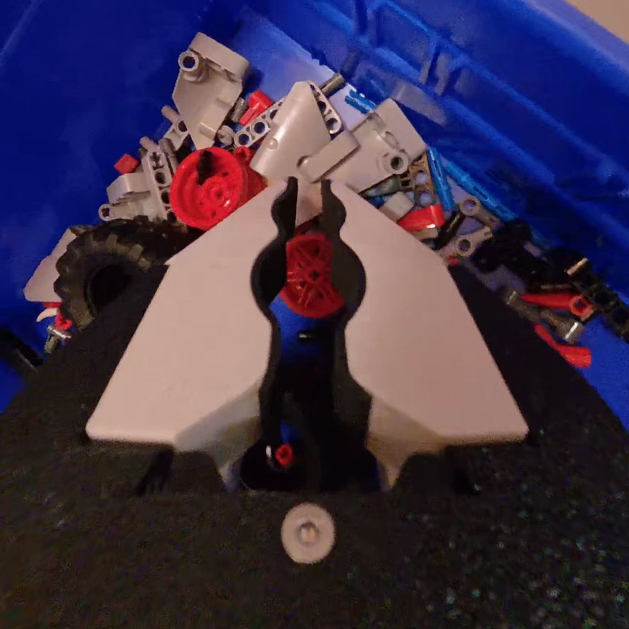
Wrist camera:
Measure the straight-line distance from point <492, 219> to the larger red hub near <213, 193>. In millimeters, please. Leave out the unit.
105

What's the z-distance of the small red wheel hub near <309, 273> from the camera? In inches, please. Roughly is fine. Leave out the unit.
6

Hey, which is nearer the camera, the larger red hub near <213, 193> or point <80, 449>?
point <80, 449>

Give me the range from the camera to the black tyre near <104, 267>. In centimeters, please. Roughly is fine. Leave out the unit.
16

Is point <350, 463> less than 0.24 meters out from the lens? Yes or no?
Yes

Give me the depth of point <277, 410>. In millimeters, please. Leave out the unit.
172

